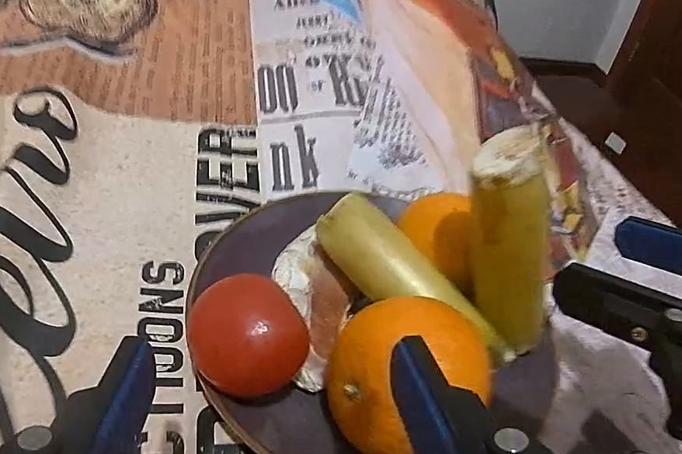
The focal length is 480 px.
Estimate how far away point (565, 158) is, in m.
0.350
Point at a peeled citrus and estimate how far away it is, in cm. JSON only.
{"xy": [312, 289], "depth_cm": 22.6}
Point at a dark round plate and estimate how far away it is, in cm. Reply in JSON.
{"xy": [298, 453], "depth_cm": 16.9}
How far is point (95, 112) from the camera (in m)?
0.313
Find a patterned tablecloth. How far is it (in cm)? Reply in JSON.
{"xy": [41, 227], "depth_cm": 24.1}
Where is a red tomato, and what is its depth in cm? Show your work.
Pixel: (249, 334)
Edge pixels: (234, 275), (262, 397)
Apparent size = sqrt((262 - 234)^2 + (397 - 275)^2) = 125 px
Physical size ≈ 4.8 cm
Depth = focal length * physical size / apparent size = 480 * 4.8 / 125 = 18.4 cm
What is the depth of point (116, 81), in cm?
33.8
